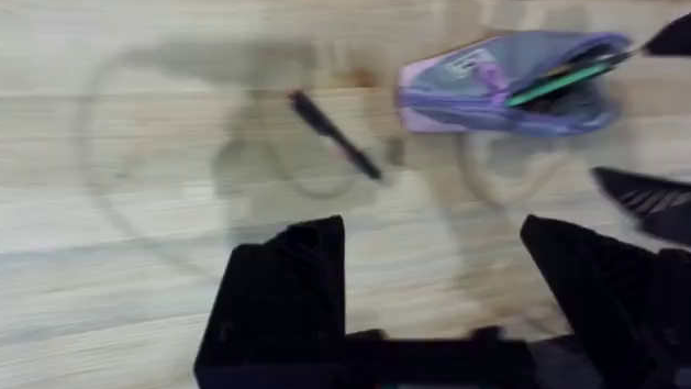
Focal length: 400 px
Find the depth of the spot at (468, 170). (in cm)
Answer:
Approximately 47.6 centimetres.
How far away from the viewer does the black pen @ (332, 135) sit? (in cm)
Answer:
Approximately 41.8 centimetres.
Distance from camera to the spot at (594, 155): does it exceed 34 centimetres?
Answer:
Yes.
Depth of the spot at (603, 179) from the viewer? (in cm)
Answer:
Approximately 31.2 centimetres.
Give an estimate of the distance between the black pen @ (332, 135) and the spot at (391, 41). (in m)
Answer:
Approximately 0.114 metres.
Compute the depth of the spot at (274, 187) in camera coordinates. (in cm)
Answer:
Approximately 41.4 centimetres.
